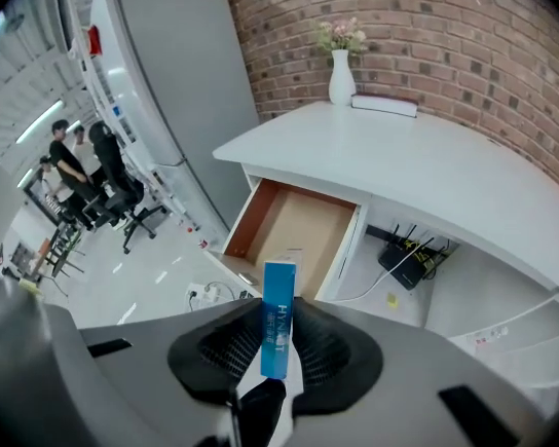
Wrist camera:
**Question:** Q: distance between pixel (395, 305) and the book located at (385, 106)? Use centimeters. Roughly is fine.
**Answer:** It's about 95 cm.

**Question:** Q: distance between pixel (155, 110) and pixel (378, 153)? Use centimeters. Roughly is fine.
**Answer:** It's about 74 cm.

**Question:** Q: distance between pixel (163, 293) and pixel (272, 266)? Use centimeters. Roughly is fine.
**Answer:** It's about 132 cm.

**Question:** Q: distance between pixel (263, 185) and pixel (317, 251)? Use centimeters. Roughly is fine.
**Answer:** It's about 26 cm.

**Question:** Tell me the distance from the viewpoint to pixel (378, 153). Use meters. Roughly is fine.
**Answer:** Somewhere near 0.25 m.

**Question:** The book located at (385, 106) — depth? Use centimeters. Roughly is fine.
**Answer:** The book located at (385, 106) sits about 39 cm away.

